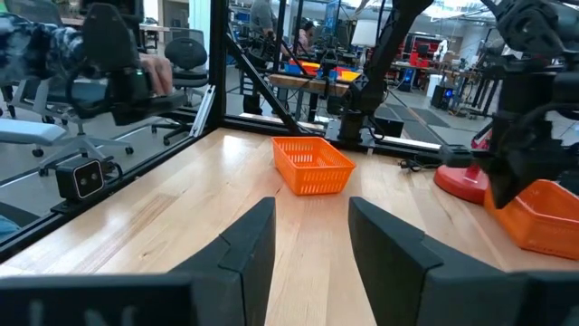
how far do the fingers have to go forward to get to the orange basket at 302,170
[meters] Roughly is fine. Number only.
0.34

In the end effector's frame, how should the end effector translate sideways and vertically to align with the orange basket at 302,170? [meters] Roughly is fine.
0.01 to the right / 0.12 down

